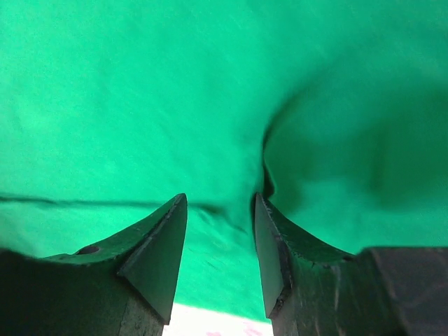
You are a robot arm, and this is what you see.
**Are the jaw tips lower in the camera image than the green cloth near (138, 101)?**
yes

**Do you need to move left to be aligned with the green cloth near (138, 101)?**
yes

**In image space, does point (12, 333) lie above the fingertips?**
no

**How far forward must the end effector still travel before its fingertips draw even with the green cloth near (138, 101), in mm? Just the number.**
82

